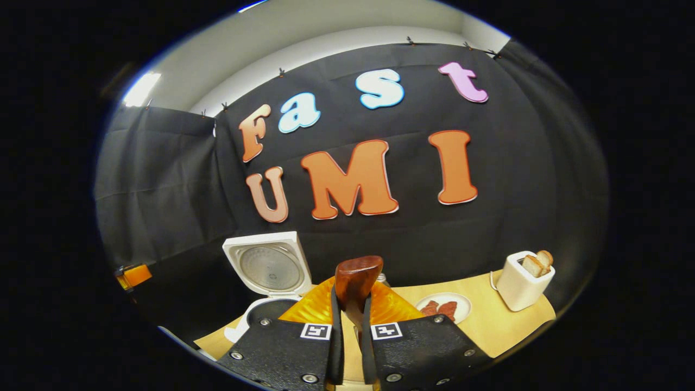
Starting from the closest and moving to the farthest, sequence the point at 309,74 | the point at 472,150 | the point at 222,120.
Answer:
the point at 472,150
the point at 309,74
the point at 222,120

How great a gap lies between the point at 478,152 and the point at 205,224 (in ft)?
4.50

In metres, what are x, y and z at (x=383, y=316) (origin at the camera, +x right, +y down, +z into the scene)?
(0.017, 0.070, 0.070)

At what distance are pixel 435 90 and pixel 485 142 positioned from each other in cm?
30.8

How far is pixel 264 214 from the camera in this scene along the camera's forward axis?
86.7 cm

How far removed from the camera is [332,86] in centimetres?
63.2

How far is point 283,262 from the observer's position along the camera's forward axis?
0.42 metres

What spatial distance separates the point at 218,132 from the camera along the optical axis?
2.917ft

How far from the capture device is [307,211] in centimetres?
74.9

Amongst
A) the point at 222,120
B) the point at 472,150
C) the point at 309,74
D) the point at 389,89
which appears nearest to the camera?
the point at 472,150

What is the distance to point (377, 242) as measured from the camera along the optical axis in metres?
0.67

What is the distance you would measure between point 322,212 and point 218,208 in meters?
0.70

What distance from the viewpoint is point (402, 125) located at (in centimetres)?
57.6

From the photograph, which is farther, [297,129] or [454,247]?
[297,129]

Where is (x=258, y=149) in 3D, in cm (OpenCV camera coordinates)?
(-47.9, -29.6, 78.7)

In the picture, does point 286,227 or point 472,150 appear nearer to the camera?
point 472,150

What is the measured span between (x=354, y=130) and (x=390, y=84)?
0.28 m

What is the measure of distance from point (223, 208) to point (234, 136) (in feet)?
1.69

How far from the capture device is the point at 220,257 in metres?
0.75

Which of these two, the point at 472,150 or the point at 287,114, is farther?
the point at 287,114

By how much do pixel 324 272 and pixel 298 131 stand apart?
764mm

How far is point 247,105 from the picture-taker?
788 mm

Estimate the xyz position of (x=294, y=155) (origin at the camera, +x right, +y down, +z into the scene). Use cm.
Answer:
(-24.7, -22.1, 72.3)
